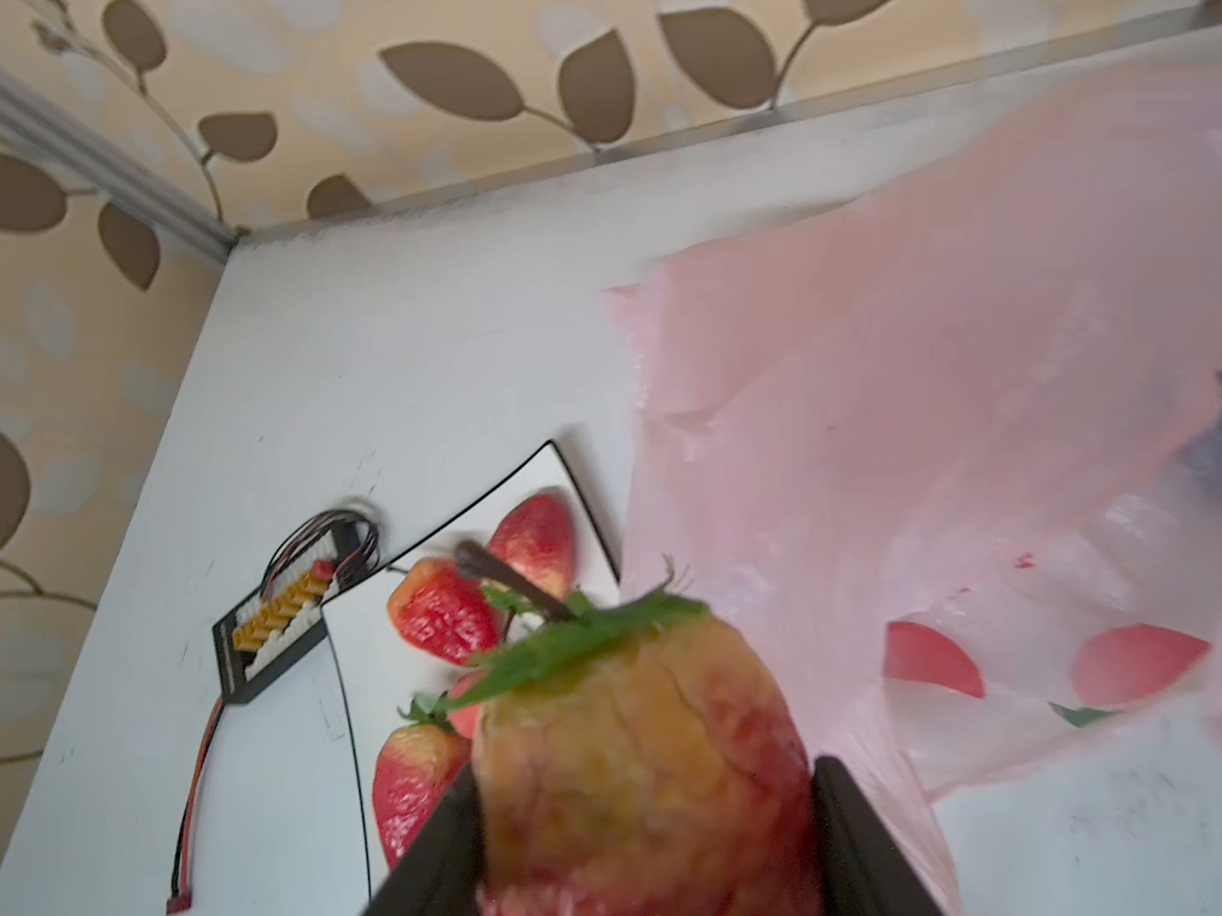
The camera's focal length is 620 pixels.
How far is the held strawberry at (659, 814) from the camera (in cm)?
7.7
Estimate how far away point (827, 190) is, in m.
0.436
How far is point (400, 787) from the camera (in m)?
0.343
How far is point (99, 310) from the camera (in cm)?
68.5
